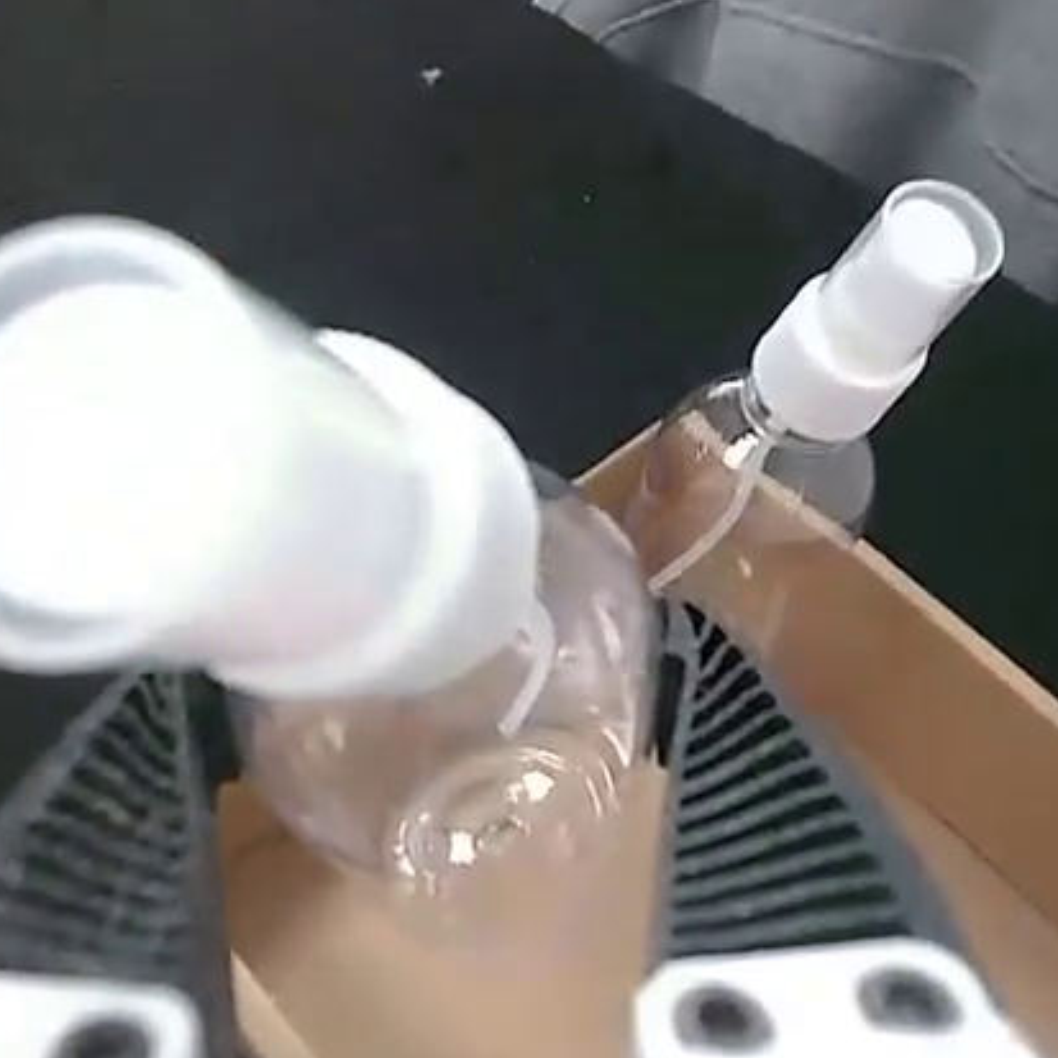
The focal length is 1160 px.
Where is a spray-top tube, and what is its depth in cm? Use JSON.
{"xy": [844, 352], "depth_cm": 18.2}
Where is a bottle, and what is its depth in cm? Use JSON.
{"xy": [126, 470], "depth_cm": 6.4}
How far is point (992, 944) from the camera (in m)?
0.255
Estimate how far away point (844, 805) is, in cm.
9.7
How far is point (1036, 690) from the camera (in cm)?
23.5
